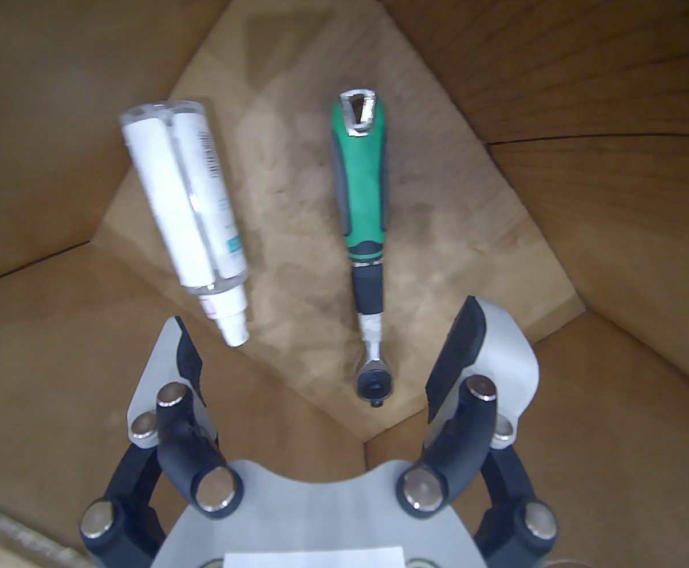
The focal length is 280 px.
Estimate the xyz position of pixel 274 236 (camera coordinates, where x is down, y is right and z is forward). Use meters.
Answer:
(-0.029, -0.051, 0.193)

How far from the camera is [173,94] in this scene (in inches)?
6.11

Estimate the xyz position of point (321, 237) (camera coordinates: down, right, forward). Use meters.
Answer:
(-0.028, -0.018, 0.194)

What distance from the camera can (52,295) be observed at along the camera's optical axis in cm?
15.2

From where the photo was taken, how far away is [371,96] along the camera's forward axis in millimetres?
141

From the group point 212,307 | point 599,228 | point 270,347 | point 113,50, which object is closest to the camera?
point 113,50

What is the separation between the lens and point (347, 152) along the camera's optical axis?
148 mm

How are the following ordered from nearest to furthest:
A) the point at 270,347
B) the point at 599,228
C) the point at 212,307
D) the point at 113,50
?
the point at 113,50, the point at 599,228, the point at 212,307, the point at 270,347

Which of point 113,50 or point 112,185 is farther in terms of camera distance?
point 112,185

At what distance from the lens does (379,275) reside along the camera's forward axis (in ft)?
0.60

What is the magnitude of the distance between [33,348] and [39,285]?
44mm

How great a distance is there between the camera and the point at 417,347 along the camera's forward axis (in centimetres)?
23.1

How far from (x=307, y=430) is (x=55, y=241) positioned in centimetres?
22.9

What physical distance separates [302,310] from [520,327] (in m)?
0.18

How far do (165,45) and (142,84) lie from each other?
0.075ft

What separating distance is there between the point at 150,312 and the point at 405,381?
21.2 centimetres

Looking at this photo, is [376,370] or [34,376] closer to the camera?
[34,376]

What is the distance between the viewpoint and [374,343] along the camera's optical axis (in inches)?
8.04

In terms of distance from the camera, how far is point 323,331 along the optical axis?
0.22m

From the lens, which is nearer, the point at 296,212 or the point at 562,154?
the point at 562,154

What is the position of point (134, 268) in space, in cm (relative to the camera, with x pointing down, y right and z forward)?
(-0.9, -16.3, 20.3)

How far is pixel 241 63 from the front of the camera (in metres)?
0.15

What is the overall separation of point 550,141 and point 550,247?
0.10 meters
